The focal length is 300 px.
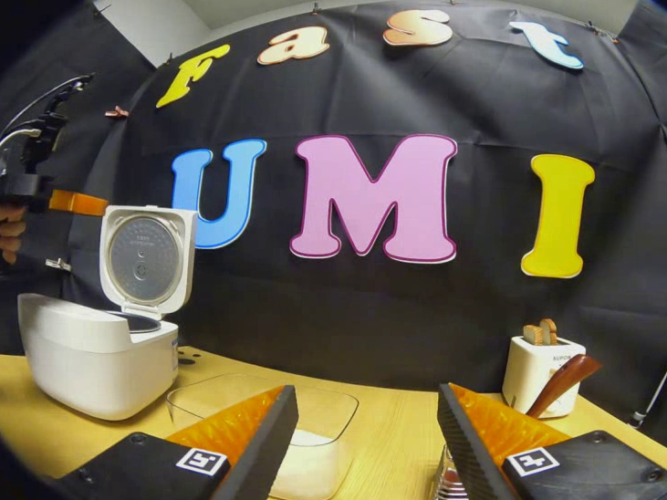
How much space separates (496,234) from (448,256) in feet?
0.398

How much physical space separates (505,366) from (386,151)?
2.042ft

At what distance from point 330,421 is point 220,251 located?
1.690ft

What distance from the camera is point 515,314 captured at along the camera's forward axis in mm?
535

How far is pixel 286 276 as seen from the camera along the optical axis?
67.2 centimetres

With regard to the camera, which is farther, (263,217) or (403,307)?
(263,217)

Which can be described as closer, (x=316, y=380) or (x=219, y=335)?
(x=316, y=380)

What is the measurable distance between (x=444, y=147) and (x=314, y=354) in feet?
2.064

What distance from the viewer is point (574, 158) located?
1.580 ft

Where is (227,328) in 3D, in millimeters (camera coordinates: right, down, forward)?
(-289, 235, 728)

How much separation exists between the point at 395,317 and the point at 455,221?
269 millimetres

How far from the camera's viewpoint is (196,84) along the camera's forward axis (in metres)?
0.773

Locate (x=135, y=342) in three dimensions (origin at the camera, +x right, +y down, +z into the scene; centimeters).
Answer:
(-28.2, 14.0, 32.4)

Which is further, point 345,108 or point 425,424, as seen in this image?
point 345,108

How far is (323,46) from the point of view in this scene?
2.294 ft

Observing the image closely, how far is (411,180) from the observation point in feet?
1.963

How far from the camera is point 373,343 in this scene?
0.626 m

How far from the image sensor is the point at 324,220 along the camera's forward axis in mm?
641

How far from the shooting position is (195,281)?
0.736 metres

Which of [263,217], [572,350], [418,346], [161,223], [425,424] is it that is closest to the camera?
[572,350]

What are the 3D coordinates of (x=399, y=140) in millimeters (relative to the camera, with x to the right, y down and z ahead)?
(143, -284, 614)

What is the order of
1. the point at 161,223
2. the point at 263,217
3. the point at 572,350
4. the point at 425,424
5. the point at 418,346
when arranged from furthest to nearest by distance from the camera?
1. the point at 263,217
2. the point at 418,346
3. the point at 161,223
4. the point at 425,424
5. the point at 572,350

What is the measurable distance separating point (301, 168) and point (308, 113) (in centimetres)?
17.9
